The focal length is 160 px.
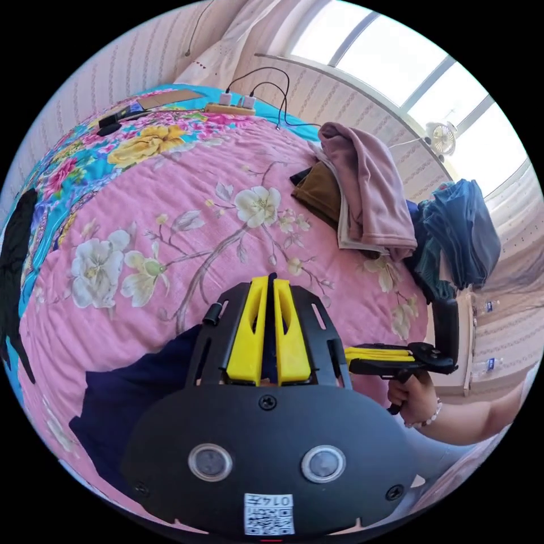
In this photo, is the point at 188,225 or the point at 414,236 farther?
the point at 414,236

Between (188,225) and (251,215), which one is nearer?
(188,225)

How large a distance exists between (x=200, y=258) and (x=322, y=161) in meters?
0.382

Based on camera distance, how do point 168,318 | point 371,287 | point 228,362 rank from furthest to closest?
point 371,287 → point 168,318 → point 228,362

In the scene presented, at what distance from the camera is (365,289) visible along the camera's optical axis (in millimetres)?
284

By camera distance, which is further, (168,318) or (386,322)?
(386,322)

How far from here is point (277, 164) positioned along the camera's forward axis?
30.7 cm

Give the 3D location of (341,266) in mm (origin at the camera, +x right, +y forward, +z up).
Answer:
(130, 285, 22)

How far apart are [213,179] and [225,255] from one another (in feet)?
0.525

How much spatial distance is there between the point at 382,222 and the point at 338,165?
0.499 feet

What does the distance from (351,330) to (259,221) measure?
23.7 centimetres

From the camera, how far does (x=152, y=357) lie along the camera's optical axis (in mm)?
139

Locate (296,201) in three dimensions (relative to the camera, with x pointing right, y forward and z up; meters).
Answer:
(0.045, 0.292, 0.150)

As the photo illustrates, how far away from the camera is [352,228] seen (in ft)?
0.908

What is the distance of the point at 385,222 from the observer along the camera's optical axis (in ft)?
0.855

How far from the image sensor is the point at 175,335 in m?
0.162

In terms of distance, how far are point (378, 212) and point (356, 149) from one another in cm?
13.9

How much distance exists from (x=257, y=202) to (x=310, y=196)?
0.364 ft

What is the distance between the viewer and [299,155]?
1.163ft

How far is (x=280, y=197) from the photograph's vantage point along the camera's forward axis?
277 millimetres

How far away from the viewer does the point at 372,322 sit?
26.4 cm

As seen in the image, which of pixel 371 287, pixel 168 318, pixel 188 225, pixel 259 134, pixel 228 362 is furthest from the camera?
pixel 259 134

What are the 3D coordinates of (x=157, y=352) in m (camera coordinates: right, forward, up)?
(-0.140, 0.149, -0.090)
